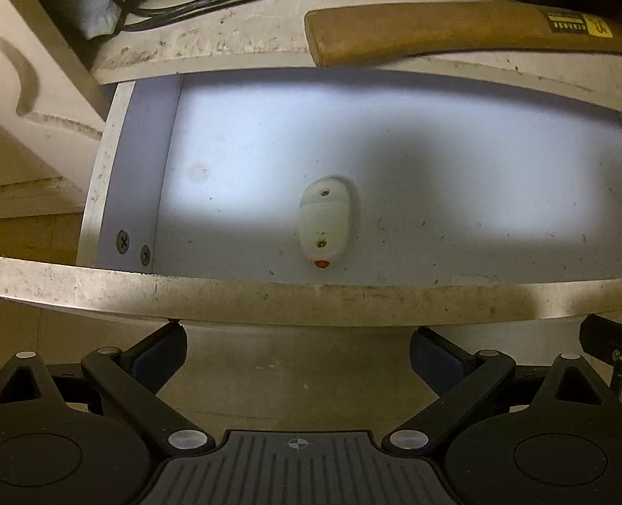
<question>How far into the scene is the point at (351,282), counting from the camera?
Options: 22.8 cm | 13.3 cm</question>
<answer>22.8 cm</answer>
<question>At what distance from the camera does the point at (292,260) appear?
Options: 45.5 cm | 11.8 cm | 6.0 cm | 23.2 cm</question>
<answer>23.2 cm</answer>
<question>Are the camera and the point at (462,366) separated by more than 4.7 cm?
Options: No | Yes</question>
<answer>Yes</answer>
